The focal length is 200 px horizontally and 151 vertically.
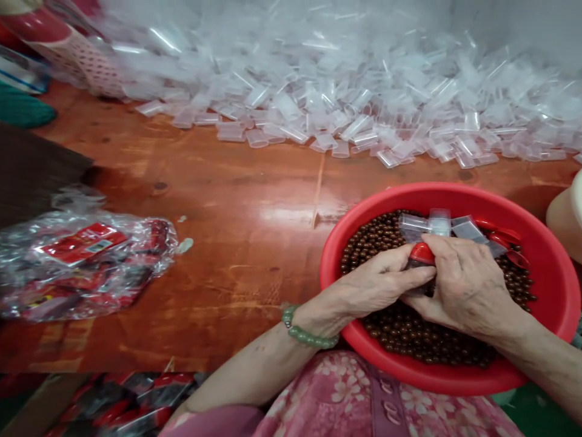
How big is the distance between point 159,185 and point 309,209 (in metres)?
0.299

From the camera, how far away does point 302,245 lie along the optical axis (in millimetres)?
375

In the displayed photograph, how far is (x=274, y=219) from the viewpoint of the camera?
412mm

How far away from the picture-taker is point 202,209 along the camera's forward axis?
0.457m

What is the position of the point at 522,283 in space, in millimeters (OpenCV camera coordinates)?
(325, 129, 188)

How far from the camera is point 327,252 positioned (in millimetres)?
246

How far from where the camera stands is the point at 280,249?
0.384 metres

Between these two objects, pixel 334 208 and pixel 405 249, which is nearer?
pixel 405 249

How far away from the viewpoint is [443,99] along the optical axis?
14.03 inches

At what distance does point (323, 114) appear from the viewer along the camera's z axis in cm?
44.1

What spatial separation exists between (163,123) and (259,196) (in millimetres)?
332

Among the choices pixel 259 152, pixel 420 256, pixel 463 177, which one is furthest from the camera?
pixel 259 152

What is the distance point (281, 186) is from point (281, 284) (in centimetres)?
24.9

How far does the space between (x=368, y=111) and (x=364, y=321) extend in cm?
52.7

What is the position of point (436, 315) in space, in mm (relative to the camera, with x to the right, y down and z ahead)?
(133, 124, 151)

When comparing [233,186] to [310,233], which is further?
[233,186]

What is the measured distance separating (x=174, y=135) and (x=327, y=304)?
0.578 m

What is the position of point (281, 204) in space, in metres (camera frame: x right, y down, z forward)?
(-0.016, -0.038, 0.421)

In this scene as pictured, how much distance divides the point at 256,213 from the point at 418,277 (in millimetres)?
335

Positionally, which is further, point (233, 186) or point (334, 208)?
point (233, 186)

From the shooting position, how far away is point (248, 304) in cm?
36.5

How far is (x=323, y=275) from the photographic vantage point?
238mm

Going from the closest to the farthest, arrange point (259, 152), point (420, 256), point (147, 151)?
point (420, 256) → point (259, 152) → point (147, 151)
